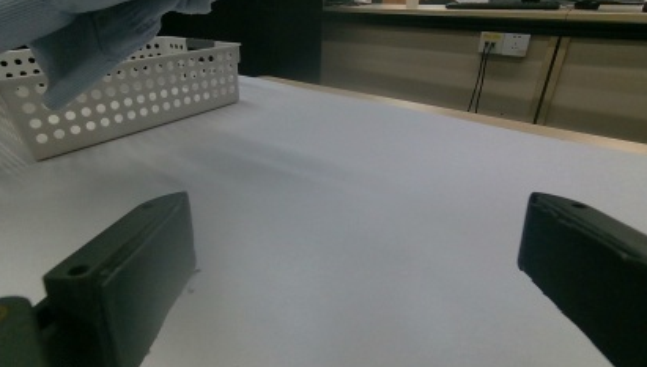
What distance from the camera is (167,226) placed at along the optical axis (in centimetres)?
7.3

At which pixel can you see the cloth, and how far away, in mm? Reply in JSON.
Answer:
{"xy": [88, 30], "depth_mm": 236}

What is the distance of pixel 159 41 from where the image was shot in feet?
1.92

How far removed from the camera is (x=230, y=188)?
0.974ft

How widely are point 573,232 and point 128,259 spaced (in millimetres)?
90

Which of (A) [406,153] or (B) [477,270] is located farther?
(A) [406,153]

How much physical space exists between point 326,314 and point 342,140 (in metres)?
0.23

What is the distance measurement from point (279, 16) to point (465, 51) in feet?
2.45

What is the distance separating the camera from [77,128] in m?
0.36

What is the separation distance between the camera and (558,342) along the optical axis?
165mm

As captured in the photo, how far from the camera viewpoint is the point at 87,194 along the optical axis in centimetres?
29.1

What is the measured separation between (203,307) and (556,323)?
0.607 feet

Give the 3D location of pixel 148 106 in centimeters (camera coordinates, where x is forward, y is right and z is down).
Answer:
(41.1, -21.0, -9.3)

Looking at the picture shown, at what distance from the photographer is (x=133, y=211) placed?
0.245 feet

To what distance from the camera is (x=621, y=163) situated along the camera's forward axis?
325mm

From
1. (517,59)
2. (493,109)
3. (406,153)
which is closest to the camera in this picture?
(406,153)

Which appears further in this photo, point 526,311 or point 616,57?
point 616,57

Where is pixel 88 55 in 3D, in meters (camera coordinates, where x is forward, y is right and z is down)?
(0.239, -0.165, -0.090)

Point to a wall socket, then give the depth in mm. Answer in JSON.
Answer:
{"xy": [502, 44], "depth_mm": 1258}
